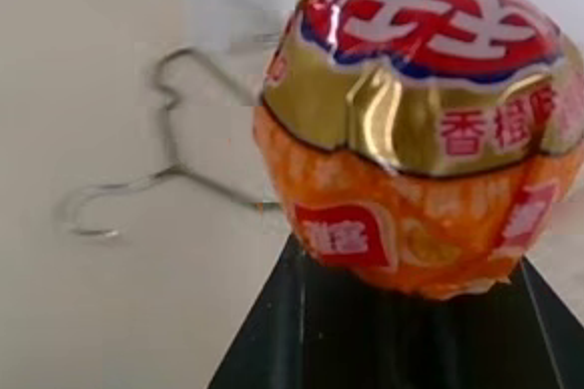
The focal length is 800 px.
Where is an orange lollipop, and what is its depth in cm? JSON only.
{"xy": [420, 129], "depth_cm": 6.1}
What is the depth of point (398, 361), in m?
0.066
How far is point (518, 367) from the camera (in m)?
0.064
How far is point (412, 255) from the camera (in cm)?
6.5
